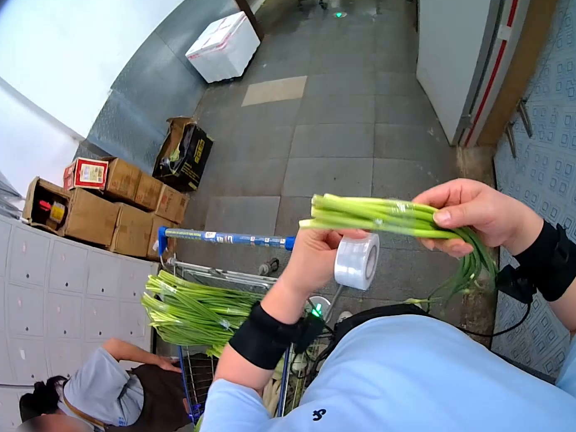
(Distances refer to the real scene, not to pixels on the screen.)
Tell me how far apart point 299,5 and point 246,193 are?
280.7cm

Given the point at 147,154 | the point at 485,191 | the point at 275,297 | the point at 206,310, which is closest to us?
the point at 485,191

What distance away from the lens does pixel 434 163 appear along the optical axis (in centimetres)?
149.5

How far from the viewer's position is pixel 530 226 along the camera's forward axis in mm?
195

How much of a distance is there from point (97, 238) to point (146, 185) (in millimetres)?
530

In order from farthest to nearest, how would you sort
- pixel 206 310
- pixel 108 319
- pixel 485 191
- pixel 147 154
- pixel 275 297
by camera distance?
1. pixel 147 154
2. pixel 108 319
3. pixel 206 310
4. pixel 275 297
5. pixel 485 191

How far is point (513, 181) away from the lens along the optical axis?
0.98 meters

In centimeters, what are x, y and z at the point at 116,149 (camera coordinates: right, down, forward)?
(-128.5, -50.6, 154.5)

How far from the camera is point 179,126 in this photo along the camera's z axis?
1965 mm

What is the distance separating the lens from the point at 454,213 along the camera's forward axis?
0.691 feet

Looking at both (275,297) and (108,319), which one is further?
(108,319)

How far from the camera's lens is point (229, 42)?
1938mm

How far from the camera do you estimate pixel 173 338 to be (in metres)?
0.77

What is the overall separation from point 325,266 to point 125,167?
1.67 meters

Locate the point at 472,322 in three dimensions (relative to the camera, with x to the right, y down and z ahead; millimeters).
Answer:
(1065, 617, 1122)

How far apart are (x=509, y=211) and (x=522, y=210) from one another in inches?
1.05

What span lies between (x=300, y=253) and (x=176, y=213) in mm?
1845

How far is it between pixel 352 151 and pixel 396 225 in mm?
1596

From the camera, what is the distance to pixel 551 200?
604 millimetres

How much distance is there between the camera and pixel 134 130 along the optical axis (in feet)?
5.62

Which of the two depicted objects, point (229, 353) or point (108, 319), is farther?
point (108, 319)

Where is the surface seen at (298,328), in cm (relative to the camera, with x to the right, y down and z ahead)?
(1.4, 17.4, 37.3)

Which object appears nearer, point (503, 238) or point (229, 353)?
point (503, 238)
